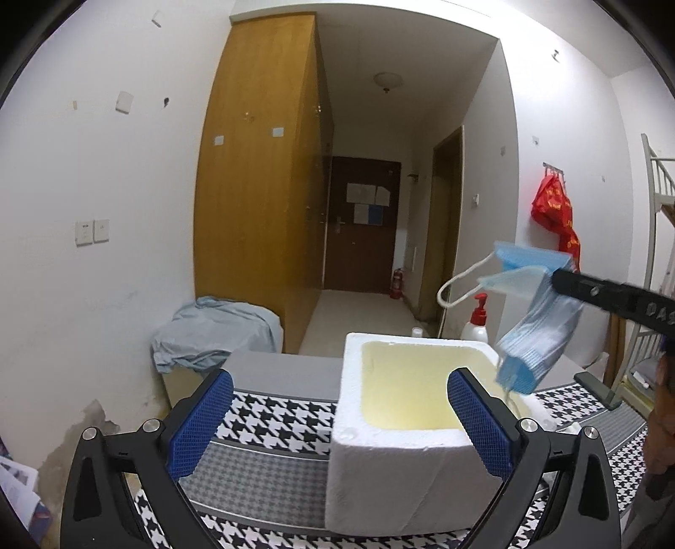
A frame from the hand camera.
How far does the point at x=534, y=341 sit from the point at x=271, y=425 (cm)? Round it. 35
Tell me how far it is between the point at x=421, y=94 and the point at x=436, y=125. [cm] Round it. 43
The point at x=157, y=136 and the point at x=249, y=86: distance (cm)? Round it. 65
How much distance separates the camera from the point at x=271, y=425 (cm)? Round it. 35
Which of the two, the point at x=421, y=94 or the point at x=249, y=86, is further from the camera? point at x=421, y=94
How far back from the lens is the point at x=436, y=125 (cm)? Round it. 237
